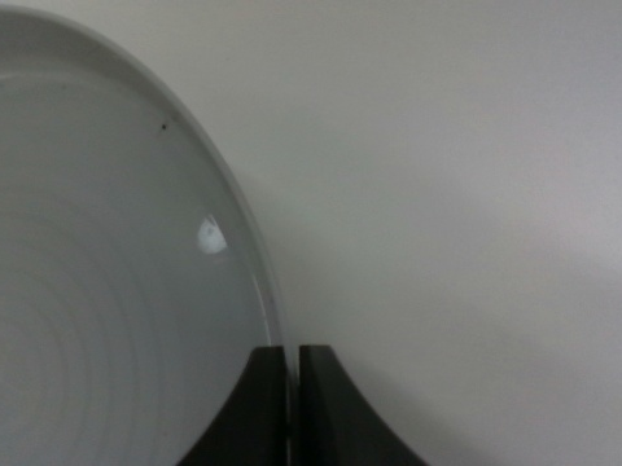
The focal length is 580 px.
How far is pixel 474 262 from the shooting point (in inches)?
6.29

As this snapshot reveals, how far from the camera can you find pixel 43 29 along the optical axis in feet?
0.66

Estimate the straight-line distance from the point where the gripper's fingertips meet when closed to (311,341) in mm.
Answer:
51

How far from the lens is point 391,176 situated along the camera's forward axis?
0.557ft

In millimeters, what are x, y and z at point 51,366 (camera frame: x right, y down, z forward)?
(-60, 31, 133)

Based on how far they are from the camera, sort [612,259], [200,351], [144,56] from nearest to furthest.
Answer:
1. [200,351]
2. [612,259]
3. [144,56]

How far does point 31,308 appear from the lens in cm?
13.3

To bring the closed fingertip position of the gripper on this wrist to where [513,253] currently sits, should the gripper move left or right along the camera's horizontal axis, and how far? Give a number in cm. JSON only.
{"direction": "right", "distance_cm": 5.4}

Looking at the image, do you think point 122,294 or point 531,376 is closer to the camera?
point 122,294

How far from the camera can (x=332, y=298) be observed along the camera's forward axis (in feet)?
0.56

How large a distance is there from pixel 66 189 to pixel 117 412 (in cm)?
5.1

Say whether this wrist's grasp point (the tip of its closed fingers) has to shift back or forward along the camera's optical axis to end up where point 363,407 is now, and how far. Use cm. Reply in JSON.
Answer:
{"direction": "back", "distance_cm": 2.8}

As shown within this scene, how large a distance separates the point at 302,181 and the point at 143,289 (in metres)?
0.07

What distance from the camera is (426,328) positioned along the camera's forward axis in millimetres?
162

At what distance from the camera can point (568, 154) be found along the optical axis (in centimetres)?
15.5

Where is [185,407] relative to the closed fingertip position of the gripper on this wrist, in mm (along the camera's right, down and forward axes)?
(-25, 5, 5)

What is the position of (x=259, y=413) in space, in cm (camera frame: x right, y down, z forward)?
(-0.8, 2.7, 8.8)

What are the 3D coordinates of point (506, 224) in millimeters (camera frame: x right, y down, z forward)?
(51, -2, 158)

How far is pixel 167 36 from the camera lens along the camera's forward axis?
197 millimetres

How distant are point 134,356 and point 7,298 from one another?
3.7 centimetres

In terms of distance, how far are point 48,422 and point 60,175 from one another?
0.190ft

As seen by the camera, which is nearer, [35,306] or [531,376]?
[35,306]

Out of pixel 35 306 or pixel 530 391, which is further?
pixel 530 391

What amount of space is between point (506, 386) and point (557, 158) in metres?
0.06

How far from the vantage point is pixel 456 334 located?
160mm

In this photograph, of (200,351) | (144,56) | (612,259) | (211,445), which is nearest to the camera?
(211,445)

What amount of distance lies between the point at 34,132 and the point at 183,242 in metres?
0.04
